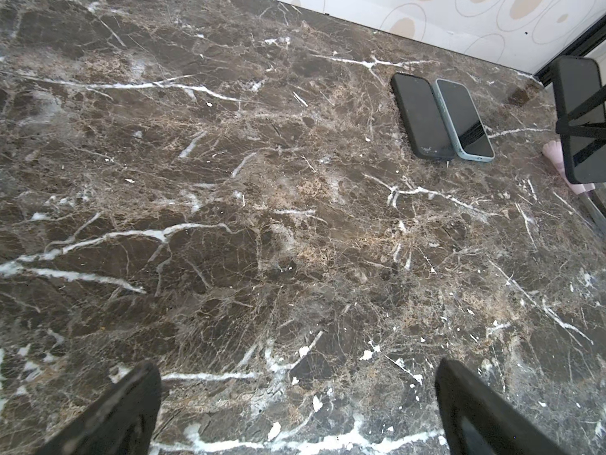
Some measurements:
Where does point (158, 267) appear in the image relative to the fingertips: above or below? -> above
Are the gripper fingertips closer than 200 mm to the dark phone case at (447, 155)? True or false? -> false
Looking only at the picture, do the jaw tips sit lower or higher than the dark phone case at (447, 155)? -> lower
